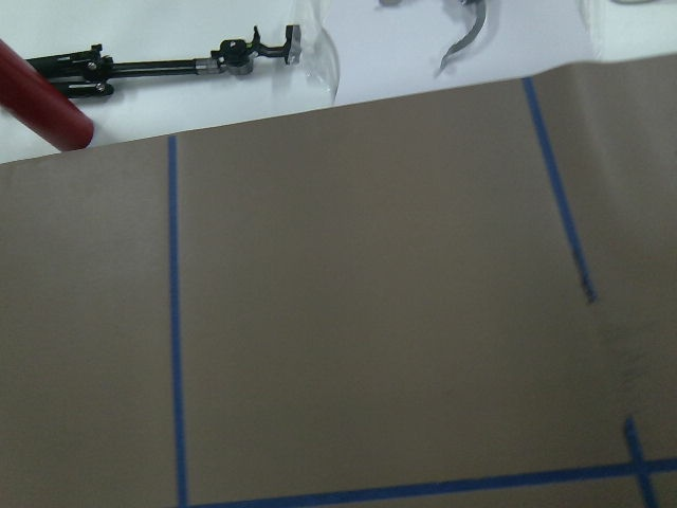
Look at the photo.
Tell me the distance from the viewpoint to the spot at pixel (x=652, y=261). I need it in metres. Around 0.458 m
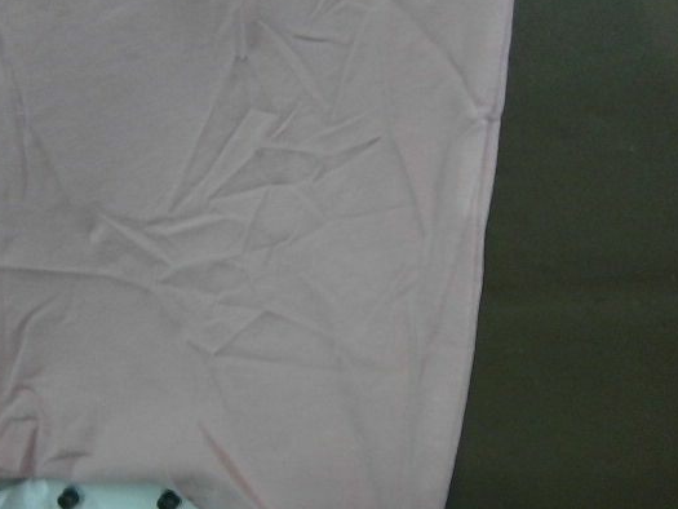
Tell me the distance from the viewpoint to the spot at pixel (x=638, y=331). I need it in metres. Around 0.238 m
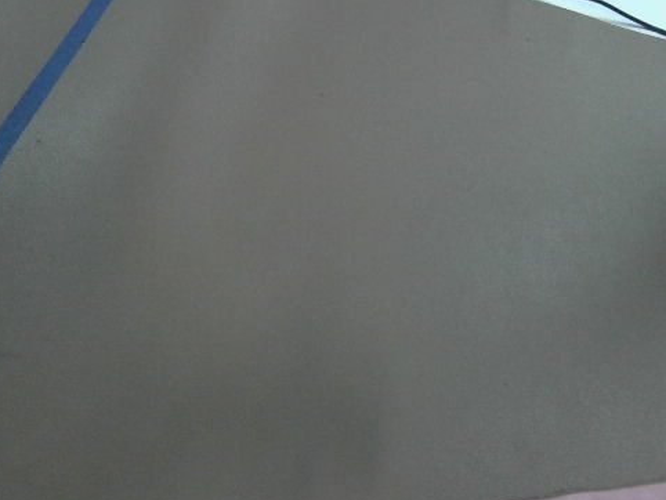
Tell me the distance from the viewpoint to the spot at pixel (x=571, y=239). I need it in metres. Around 0.296 m
